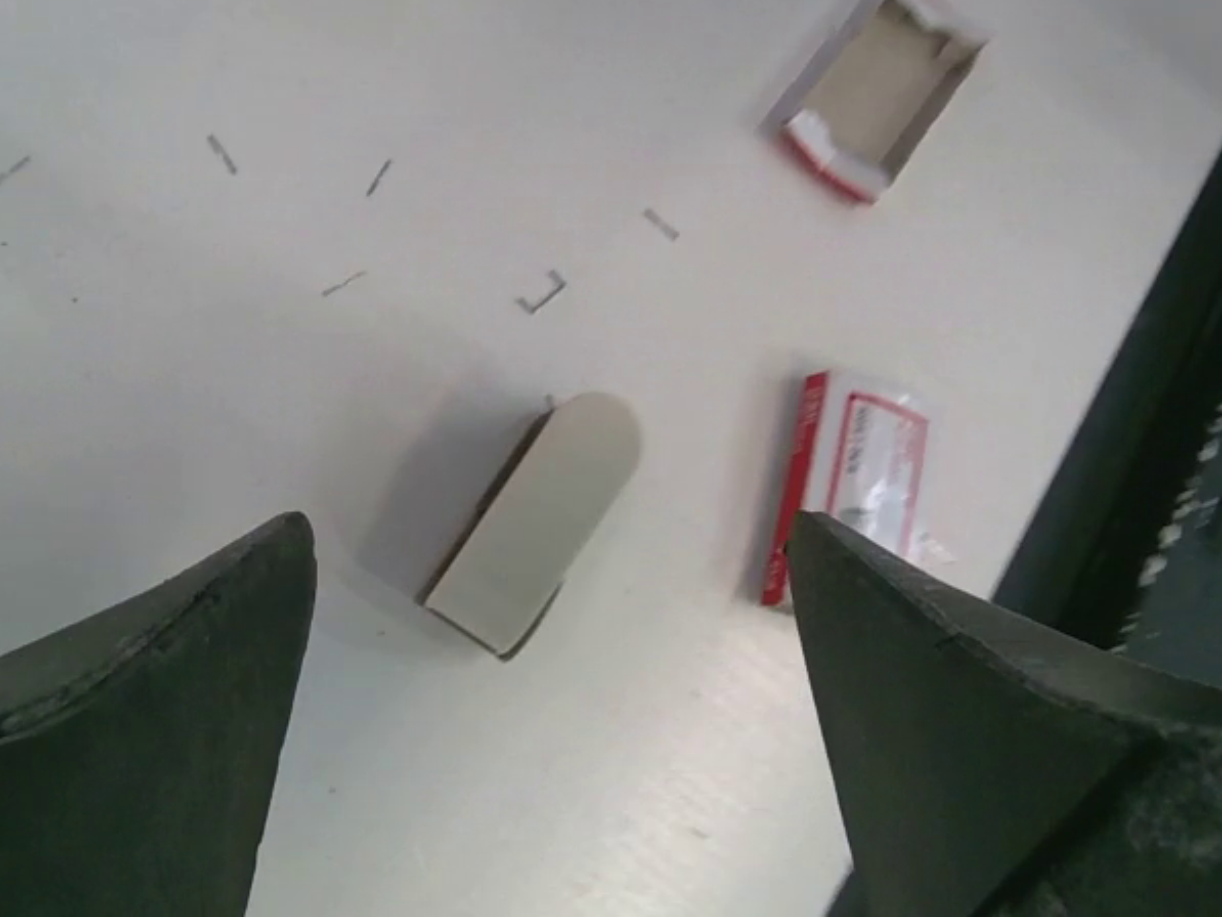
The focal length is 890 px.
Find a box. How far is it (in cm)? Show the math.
Location: (860, 107)
Edge pixels: (826, 47), (931, 125)
Size in pixels = sqrt((931 - 826)**2 + (125 - 47)**2) = 131 px
Physical size ~ 4.3 cm
Depth = focal length * physical size / size in pixels = 890 * 4.3 / 131 = 29.2 cm
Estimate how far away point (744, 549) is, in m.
0.245
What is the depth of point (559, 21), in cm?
27.0
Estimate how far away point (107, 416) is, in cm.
21.5
